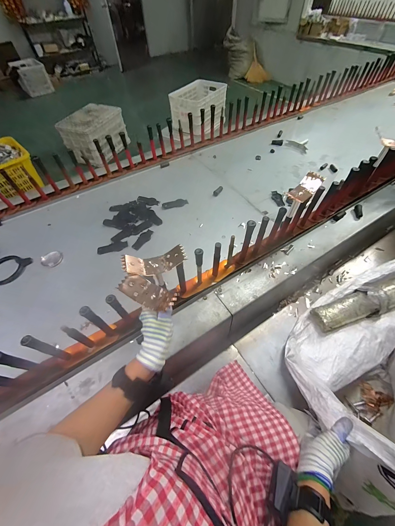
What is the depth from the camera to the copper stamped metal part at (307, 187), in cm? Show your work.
Opposite edges: (293, 200), (319, 175)
Real size across the line of sight ≈ 9.3 cm
Size in the image = √((319 - 293)² + (200 - 175)²) = 36 px
Focal length ≈ 210 px
Distance = focal length × real size / size in the image = 210 × 9.3 / 36 = 54.3 cm
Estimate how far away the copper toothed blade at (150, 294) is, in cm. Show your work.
Opposite edges: (121, 281), (171, 306)
Real size across the line of sight ≈ 10.0 cm
Size in the image = √((171 - 121)² + (306 - 281)²) = 56 px
Distance = focal length × real size / size in the image = 210 × 10.0 / 56 = 37.5 cm
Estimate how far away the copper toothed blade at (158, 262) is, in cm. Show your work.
Opposite edges: (122, 269), (186, 256)
Real size across the line of sight ≈ 13.1 cm
Size in the image = √((186 - 122)² + (269 - 256)²) = 65 px
Distance = focal length × real size / size in the image = 210 × 13.1 / 65 = 42.3 cm
